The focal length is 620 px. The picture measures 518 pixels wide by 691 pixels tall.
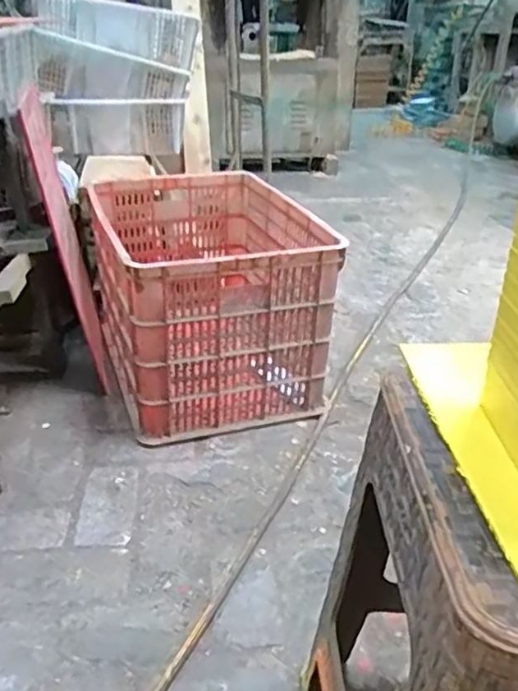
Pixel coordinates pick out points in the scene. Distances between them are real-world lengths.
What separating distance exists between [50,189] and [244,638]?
0.939 m

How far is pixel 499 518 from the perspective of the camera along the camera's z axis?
1.244 feet

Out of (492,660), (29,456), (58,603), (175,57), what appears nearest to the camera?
(492,660)

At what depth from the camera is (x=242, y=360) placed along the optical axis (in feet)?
3.995

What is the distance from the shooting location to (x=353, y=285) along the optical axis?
1979 mm

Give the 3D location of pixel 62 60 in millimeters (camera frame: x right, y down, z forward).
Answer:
(-586, -849, 1855)

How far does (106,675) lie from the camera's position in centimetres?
78.8

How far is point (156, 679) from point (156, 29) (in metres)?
1.774

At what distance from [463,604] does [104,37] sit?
1.954m

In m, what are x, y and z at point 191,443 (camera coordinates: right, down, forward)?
(-0.136, 0.197, 1.245)

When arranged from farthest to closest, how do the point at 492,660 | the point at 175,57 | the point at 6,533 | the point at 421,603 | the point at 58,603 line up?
the point at 175,57, the point at 6,533, the point at 58,603, the point at 421,603, the point at 492,660

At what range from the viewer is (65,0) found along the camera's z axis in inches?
72.77

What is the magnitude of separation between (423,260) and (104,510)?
5.181ft

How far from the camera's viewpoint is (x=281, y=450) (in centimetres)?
122.1

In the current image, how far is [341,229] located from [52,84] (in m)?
1.233

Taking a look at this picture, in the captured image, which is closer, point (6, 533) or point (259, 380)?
point (6, 533)

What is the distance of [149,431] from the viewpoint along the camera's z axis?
4.044 ft

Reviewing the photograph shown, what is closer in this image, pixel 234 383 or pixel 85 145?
pixel 234 383

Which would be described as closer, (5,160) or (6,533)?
(6,533)

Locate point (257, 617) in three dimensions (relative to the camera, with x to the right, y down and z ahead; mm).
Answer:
(-2, 383, 869)

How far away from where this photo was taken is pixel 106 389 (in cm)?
140.1

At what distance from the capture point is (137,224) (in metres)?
1.665

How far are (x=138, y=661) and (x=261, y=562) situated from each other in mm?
234
